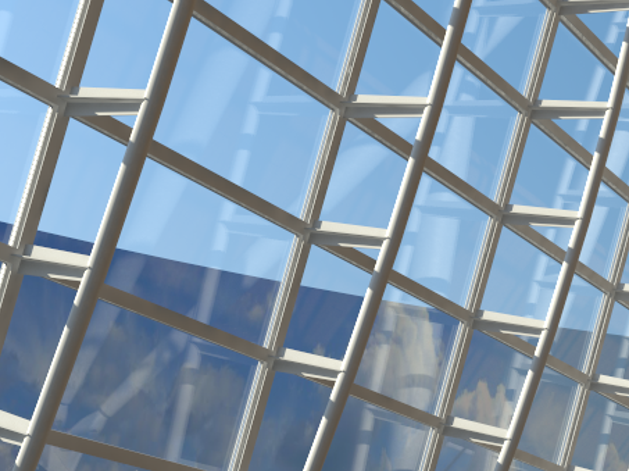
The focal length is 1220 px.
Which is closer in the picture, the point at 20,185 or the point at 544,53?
the point at 20,185

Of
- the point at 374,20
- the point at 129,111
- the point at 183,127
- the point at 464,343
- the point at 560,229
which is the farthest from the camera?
the point at 560,229

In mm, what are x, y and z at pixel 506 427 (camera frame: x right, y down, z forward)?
(2094, 2079, 13237)

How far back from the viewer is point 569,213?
12.2m

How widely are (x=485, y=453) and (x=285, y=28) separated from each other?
5.27 meters

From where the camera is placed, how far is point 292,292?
1036 cm

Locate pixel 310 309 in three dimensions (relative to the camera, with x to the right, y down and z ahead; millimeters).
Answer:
(-35, 640, 10669)

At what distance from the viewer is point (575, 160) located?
45.2 feet

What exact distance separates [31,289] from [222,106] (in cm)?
222

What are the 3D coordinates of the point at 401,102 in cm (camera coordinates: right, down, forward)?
(71, -107, 1031)

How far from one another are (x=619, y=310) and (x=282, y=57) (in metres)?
6.66

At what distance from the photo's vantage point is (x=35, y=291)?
850 cm

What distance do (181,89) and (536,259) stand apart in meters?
5.40

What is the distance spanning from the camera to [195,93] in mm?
9494

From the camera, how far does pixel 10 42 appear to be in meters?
8.25

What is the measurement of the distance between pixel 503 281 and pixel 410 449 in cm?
214

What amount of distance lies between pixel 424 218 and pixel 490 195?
1121 mm

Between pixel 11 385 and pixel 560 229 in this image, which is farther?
pixel 560 229

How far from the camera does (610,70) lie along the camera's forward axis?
1414 cm

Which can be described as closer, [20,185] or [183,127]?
[20,185]

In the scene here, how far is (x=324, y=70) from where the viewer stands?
34.7 ft

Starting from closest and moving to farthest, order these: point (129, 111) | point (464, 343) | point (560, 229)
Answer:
point (129, 111), point (464, 343), point (560, 229)

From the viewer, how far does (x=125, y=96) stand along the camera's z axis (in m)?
8.01
